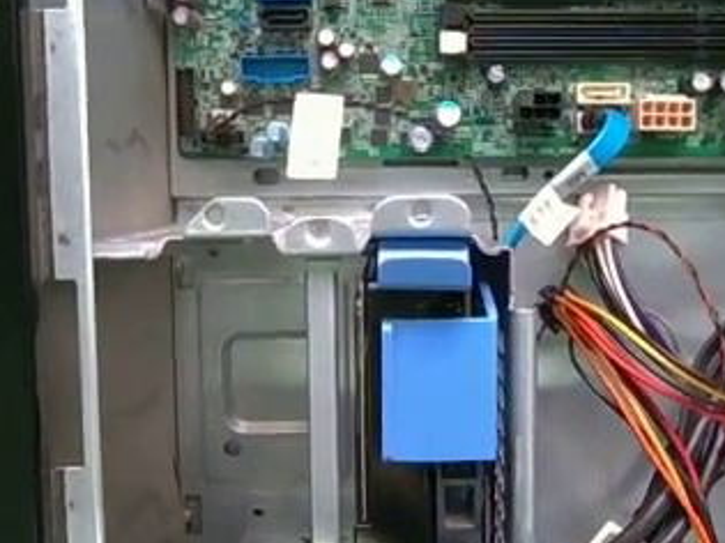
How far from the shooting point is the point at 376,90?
0.29 meters

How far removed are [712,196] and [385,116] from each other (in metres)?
0.12

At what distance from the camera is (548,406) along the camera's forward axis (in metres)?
0.32

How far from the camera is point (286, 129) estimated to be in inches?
11.56

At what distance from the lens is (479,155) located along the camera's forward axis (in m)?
0.30

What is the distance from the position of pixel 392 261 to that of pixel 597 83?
159mm

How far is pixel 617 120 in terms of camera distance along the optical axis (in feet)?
0.82

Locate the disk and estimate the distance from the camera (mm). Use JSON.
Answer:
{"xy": [440, 387], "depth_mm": 163}

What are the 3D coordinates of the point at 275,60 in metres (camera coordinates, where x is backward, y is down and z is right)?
(-0.293, -0.067, -0.027)

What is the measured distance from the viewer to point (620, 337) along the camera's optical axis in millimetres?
257

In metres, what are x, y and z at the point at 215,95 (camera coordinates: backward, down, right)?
(-0.297, -0.057, -0.047)

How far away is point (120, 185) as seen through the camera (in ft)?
0.83

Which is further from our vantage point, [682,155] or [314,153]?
[682,155]

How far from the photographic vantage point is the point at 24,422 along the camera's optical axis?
0.15 meters

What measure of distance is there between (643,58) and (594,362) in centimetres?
10.3

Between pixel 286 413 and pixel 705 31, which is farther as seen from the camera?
pixel 286 413

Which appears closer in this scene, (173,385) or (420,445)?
(420,445)

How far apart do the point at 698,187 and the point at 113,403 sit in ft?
0.66
